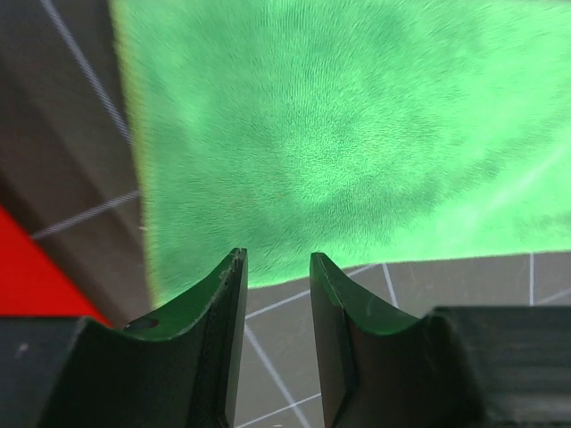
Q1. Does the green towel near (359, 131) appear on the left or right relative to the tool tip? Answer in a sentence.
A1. To bring the tool in line with the green towel near (359, 131), nudge it right.

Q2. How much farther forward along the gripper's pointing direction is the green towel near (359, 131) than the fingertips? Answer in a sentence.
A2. The axial distance from the jaws to the green towel near (359, 131) is 6.7 cm.

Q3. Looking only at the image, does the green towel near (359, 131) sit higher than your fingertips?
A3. Yes.

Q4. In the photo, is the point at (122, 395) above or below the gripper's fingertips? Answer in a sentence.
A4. The point at (122, 395) appears below the gripper's fingertips in the photo.

